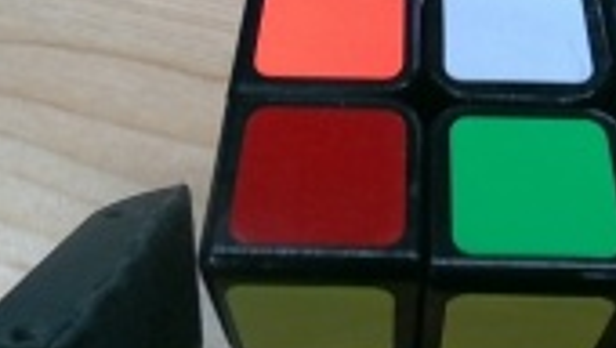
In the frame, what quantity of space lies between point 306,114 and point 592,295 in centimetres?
2.8

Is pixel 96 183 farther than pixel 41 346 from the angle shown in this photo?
Yes

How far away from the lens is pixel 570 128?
0.064 meters

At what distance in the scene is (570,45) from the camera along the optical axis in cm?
6.9

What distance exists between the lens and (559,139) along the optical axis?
6.4 centimetres

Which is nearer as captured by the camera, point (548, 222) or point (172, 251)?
point (548, 222)

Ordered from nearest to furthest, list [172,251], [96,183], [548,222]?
[548,222]
[172,251]
[96,183]

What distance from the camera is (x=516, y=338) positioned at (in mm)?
65

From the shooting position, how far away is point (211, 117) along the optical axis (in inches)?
5.85

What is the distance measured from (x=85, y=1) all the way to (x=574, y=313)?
0.136 metres

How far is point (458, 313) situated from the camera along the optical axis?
62 millimetres

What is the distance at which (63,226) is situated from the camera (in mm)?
137

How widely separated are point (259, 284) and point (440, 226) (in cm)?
1.5

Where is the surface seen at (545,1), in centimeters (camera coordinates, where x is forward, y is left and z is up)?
(7.3, -2.3, 1.6)

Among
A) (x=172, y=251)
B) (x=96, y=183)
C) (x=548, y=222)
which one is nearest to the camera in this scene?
(x=548, y=222)

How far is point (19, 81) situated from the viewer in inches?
6.21

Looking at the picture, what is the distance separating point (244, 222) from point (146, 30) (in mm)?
110

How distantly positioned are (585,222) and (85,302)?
4.1 centimetres

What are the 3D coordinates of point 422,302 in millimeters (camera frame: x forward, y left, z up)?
(61, -9, -10)

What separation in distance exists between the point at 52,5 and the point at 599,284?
5.55 inches

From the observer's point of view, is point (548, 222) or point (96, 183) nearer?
point (548, 222)

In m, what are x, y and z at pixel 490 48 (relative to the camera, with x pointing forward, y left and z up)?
(0.070, -0.017, 0.011)

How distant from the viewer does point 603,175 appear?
6.2 centimetres
